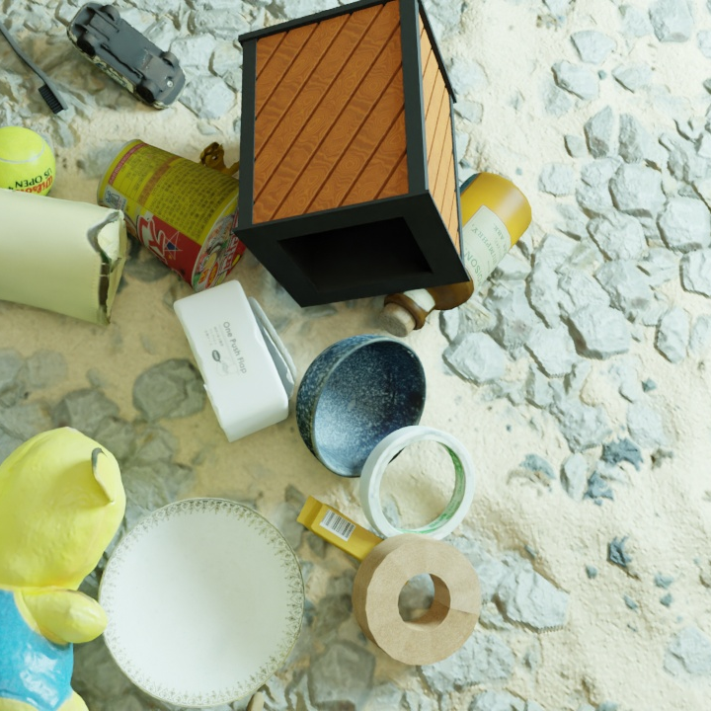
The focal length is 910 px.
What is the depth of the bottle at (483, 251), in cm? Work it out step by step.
Edge pixels: (511, 181), (395, 335)
Real size ≈ 16.2 cm
Apparent size = √((511 - 395)² + (335 - 181)²) = 193 px
Depth = focal length × real size / apparent size = 910 × 16.2 / 193 = 76.4 cm
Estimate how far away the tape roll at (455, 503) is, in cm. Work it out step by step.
Edge pixels: (359, 482), (474, 482)
Real size ≈ 9.0 cm
Apparent size = 474 - 359 = 115 px
Depth = focal length × real size / apparent size = 910 × 9.0 / 115 = 71.2 cm
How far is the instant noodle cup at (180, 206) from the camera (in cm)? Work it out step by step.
Edge pixels: (119, 151), (240, 258)
Real size ≈ 13.1 cm
Apparent size = √((240 - 119)² + (258 - 151)²) = 162 px
Depth = focal length × real size / apparent size = 910 × 13.1 / 162 = 73.6 cm
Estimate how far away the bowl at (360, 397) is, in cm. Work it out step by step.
Edge pixels: (357, 335), (357, 477)
Real size ≈ 11.2 cm
Apparent size = 477 - 335 = 142 px
Depth = focal length × real size / apparent size = 910 × 11.2 / 142 = 71.8 cm
